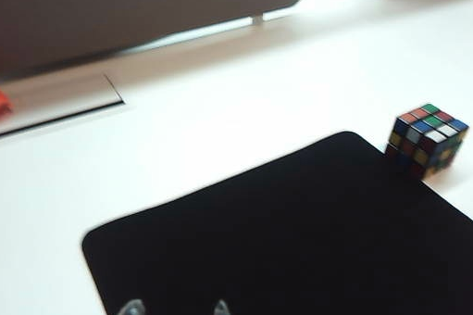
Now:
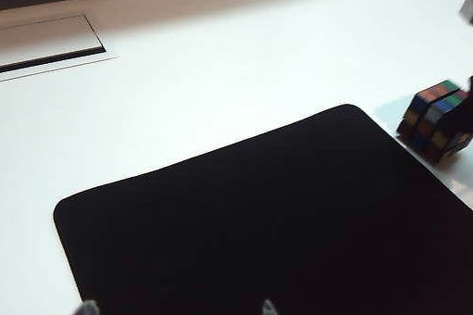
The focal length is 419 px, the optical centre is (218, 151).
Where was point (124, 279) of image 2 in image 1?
[144, 295]
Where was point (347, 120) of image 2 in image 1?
[345, 146]
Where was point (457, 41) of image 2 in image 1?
[449, 67]
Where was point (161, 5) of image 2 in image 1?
[172, 59]
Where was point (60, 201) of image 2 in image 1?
[89, 232]
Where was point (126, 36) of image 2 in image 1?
[142, 88]
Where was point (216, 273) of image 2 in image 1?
[227, 287]
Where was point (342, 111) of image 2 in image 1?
[341, 138]
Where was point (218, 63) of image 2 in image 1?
[224, 104]
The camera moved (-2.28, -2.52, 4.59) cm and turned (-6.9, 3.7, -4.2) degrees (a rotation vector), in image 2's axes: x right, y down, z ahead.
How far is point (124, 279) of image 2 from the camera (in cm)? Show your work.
Match in image 1: (144, 295)
Lens distortion: small
With the camera's turn undone = (144, 295) rotated by (6.9, -3.7, 4.2) degrees = (110, 236)
Disparity in y = 236 − 279 = -43 px
Pixels from centre = 236 − 151 = 85 px
Depth = (focal length × move down − pixels from centre × move ahead) / disparity = (419 × (-2.52) − 85 × 4.59) / (-43) = (-1055.88 − 390.15) / (-43) = -1446.03 / (-43) = 33.6 cm
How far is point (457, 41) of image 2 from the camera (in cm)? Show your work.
Match in image 1: (449, 67)
Lens distortion: small
With the camera's turn undone = (449, 67) rotated by (6.9, -3.7, 4.2) degrees = (428, 33)
Disparity in x = 428 − 457 = -29 px
Pixels from centre = 428 − 218 = 210 px
Depth = (focal length × move right − pixels from centre × move ahead) / disparity = (419 × (-2.28) − 210 × 4.59) / (-29) = (-955.32 − 963.9) / (-29) = -1919.22 / (-29) = 66.2 cm
